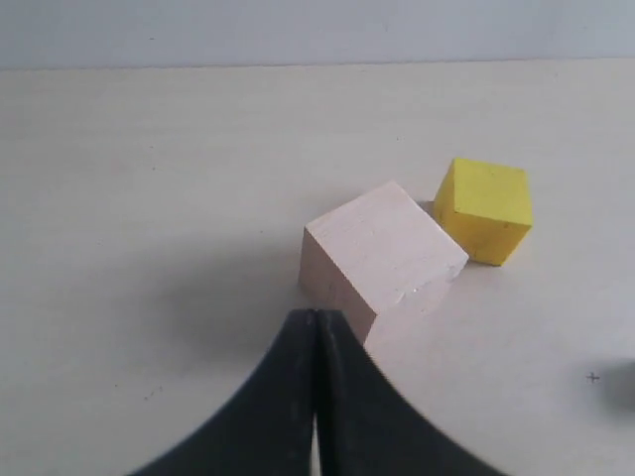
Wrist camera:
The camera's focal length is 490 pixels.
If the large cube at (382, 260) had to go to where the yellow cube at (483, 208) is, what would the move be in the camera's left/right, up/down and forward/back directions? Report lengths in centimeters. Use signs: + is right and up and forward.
8.7, 3.5, 6.2
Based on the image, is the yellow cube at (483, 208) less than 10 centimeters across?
yes
